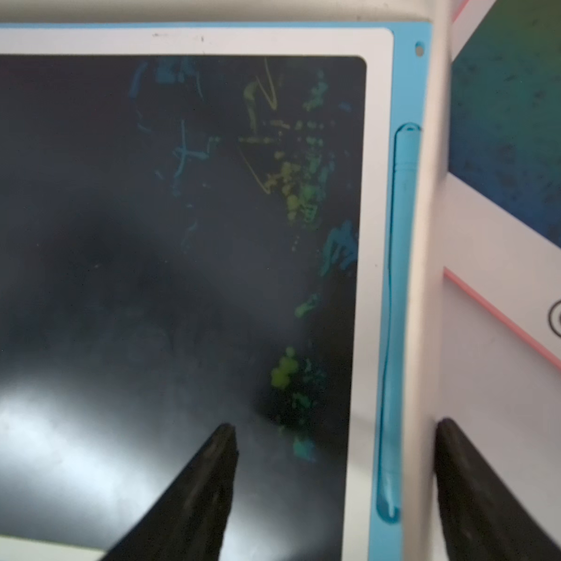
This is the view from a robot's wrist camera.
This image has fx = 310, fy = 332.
Compared with the jaws, is the tablet at (152, 190) on the left or the right?
[A] left [B] right
A

fingertips to the tablet at (152, 190), forward component along the approach axis only?
[A] 2.2 centimetres [B] 1.0 centimetres [C] 9.8 centimetres [D] 4.6 centimetres
D

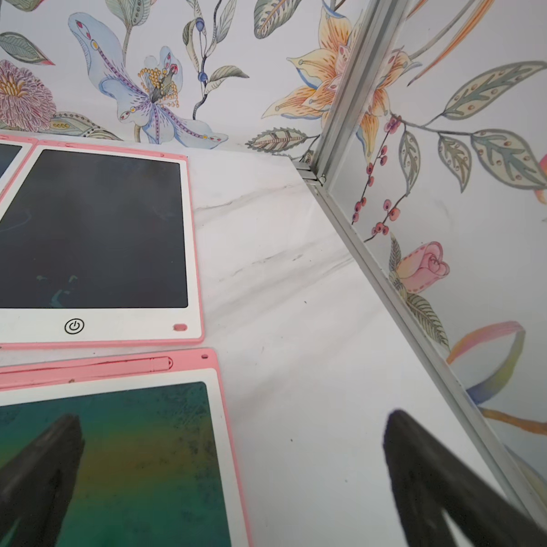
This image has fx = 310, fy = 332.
Compared with the jaws, is the pink-framed writing tablet at (150, 470) on the left or the right?
[A] right [B] left
B

fingertips to the pink-framed writing tablet at (150, 470), forward component along the approach axis only?
[A] 2.1 centimetres [B] 4.2 centimetres
B

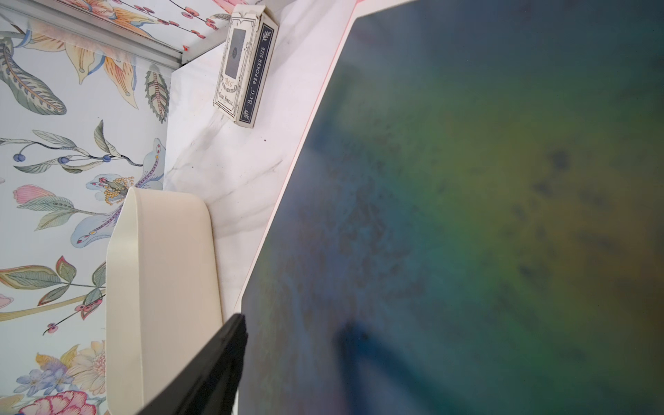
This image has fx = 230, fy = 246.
Compared with the jaws, is the box at (252, 28) on the left or the right?
[A] right [B] left
B

fingertips to the box at (252, 28), forward component along the approach axis only?
[A] 8.5 centimetres [B] 18.2 centimetres
B

